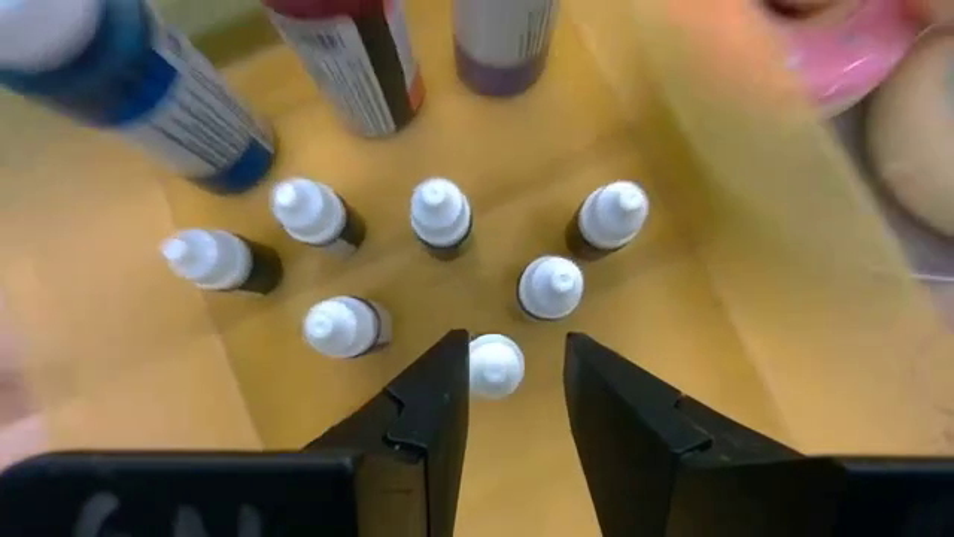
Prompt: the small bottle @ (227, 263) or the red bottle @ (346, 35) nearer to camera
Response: The red bottle

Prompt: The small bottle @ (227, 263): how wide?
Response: About 1.7 centimetres

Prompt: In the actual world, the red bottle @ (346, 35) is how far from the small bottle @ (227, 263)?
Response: About 7.1 centimetres

